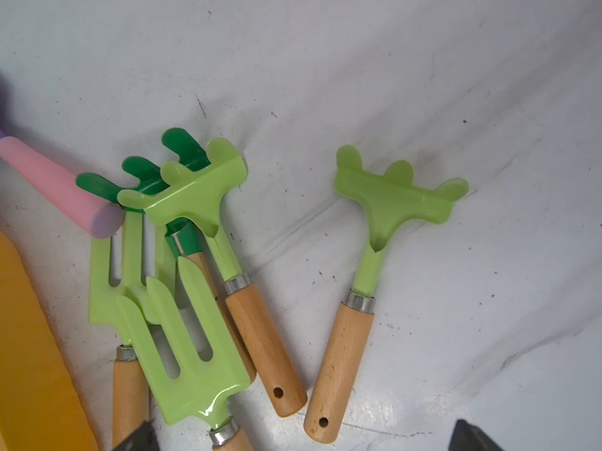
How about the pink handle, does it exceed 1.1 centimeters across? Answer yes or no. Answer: yes
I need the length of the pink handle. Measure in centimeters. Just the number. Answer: 10.2
